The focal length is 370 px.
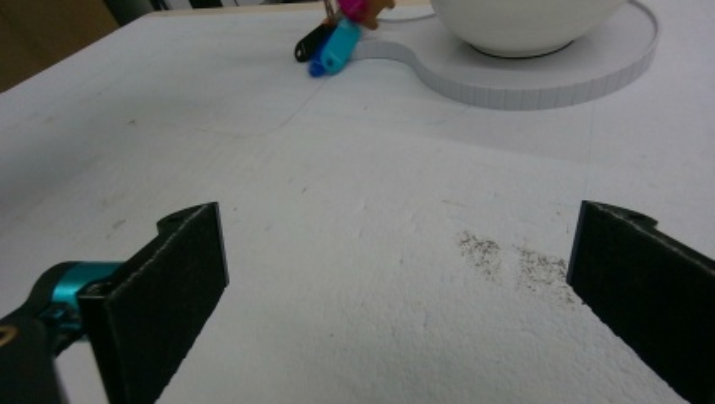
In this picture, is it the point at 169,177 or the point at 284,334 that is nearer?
the point at 284,334

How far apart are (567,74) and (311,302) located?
0.207 m

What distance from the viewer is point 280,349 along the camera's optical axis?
6.23 inches

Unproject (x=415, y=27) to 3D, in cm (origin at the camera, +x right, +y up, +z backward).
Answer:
(5.1, 15.3, -32.0)

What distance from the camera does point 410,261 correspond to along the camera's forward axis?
0.575 ft

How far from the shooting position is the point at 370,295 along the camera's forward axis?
0.548ft

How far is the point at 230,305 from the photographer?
0.179 metres

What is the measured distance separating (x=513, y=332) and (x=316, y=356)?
0.263 ft

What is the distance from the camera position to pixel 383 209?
0.201 m

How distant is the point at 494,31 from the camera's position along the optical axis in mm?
227

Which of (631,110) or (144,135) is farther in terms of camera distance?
(144,135)

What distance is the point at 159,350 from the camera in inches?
2.57

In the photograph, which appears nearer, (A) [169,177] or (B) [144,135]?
(A) [169,177]

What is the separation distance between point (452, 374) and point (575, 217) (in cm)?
9.6

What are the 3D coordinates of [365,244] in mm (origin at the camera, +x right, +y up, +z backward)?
(4, -22, -188)

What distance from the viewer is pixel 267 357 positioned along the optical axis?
0.157 metres

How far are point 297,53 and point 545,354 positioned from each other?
321mm
